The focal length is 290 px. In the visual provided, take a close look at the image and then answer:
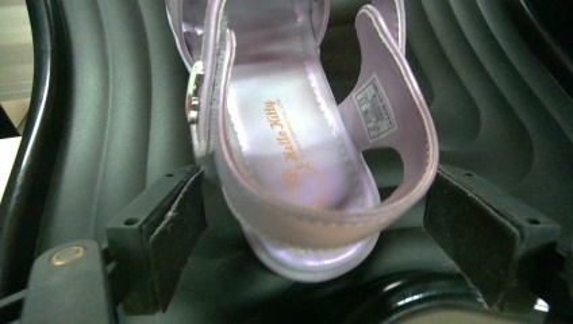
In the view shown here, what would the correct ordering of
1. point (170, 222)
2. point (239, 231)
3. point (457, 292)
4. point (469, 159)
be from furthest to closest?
point (469, 159), point (239, 231), point (457, 292), point (170, 222)

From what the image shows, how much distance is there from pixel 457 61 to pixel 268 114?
0.12 meters

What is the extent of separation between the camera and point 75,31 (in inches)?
5.68

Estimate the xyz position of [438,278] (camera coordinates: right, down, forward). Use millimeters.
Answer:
(53, 41, 102)

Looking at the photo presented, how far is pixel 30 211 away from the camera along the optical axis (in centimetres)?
10.8

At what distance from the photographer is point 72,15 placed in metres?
0.15

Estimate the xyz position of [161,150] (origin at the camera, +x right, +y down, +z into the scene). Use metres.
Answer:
(-0.054, -0.005, 0.126)

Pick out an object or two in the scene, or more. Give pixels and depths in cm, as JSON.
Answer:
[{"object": "shiny lilac strapped sandal", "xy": [297, 135], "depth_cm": 11.4}]

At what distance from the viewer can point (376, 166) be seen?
13.1 centimetres

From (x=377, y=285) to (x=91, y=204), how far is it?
11.5 centimetres

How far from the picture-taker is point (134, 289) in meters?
0.06

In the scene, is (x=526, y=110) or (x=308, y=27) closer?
(x=308, y=27)

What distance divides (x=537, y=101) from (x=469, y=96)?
0.122 ft

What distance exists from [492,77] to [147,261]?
189 millimetres

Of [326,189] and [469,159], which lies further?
[469,159]

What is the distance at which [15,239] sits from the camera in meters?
0.10

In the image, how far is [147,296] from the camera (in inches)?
2.52

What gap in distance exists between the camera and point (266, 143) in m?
0.11
